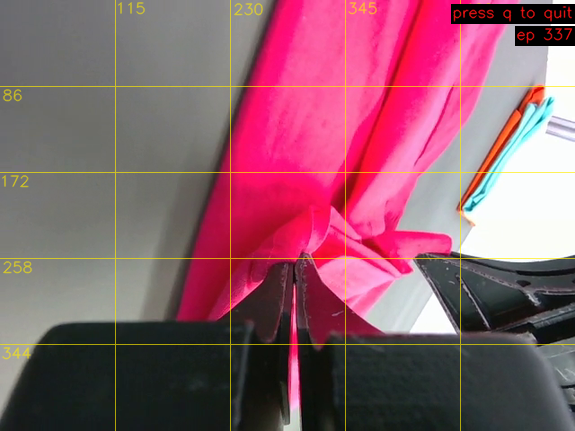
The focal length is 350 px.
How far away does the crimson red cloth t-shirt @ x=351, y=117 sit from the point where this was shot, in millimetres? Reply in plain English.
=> Approximately 180mm.
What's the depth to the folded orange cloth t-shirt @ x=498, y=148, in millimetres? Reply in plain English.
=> Looks like 518mm.
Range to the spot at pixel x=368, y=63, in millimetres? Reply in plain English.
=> The camera is 170mm from the spot at pixel x=368, y=63.
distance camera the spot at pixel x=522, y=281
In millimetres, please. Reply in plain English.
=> Estimated at 259mm.
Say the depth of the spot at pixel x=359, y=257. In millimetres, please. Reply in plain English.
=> About 210mm.
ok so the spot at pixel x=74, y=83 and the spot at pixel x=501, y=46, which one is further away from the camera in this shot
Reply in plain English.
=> the spot at pixel x=501, y=46
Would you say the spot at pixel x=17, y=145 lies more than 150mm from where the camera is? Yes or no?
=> No
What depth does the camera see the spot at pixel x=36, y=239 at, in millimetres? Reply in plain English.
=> About 104mm from the camera.
